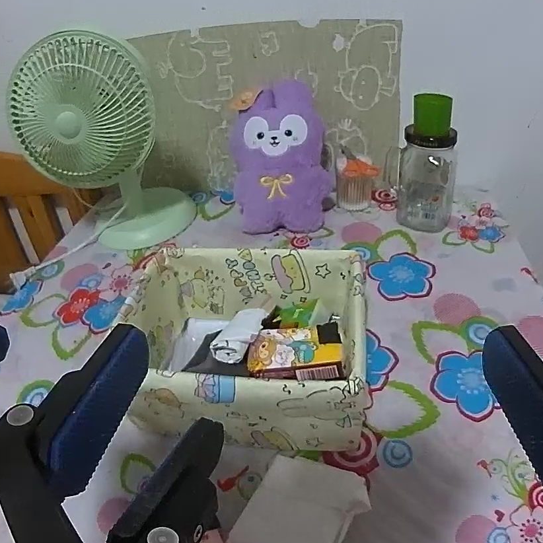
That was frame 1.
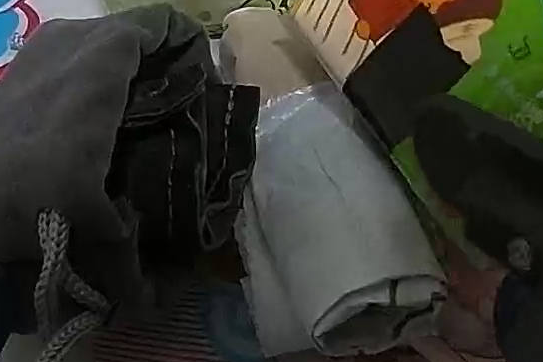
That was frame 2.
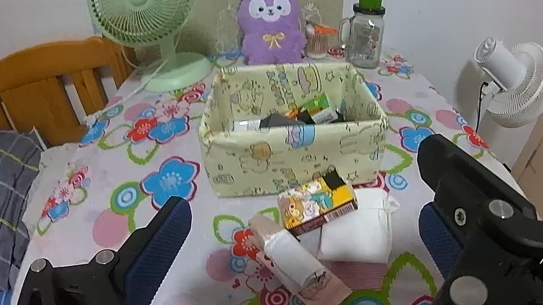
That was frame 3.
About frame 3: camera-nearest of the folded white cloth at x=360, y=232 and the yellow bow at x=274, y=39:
folded white cloth
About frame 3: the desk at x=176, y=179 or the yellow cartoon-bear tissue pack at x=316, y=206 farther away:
desk
